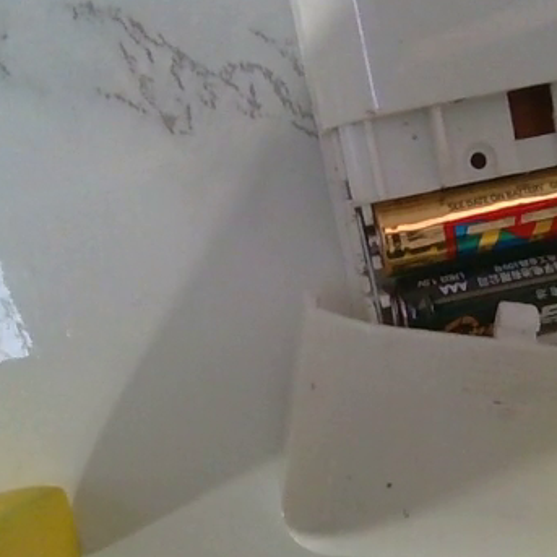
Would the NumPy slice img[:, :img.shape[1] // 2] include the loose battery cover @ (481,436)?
No
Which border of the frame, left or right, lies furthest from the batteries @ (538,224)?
Left
